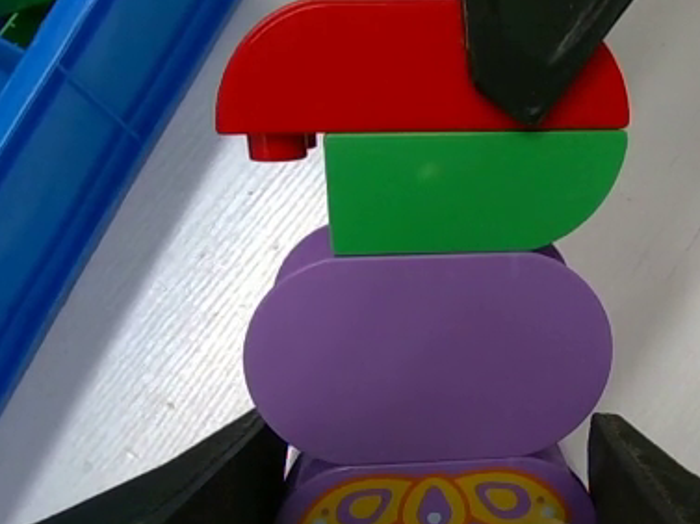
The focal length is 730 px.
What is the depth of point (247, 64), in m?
0.10
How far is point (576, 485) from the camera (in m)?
0.14
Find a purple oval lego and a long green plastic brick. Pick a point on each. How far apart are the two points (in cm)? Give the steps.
Purple oval lego: at (444, 357), depth ≈ 12.4 cm
Long green plastic brick: at (407, 192), depth ≈ 11.2 cm
Difference in the image plane ≈ 2.6 cm
Depth difference = 12.4 - 11.2 = 1.2 cm
Distance = √(difference in the image plane² + depth difference²) = √(2.6² + 1.2²) = 2.9 cm
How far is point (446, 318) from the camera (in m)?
0.12
